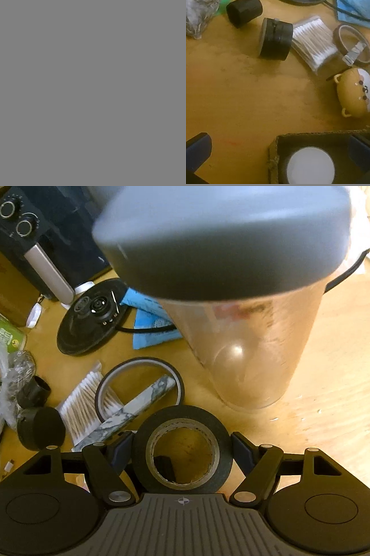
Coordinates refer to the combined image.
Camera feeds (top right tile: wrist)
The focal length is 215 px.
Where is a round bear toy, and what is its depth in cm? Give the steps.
Pixel: (357, 94)
Edge pixels: (350, 68), (363, 116)
Apparent size = √((363 − 350)² + (116 − 68)²) = 50 px
Actual size ≈ 6.9 cm
Depth = focal length × actual size / apparent size = 215 × 6.9 / 50 = 29.7 cm
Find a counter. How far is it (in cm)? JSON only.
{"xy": [230, 102], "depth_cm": 28.9}
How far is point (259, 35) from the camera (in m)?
0.316
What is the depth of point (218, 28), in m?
0.334
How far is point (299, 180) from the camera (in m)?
0.199
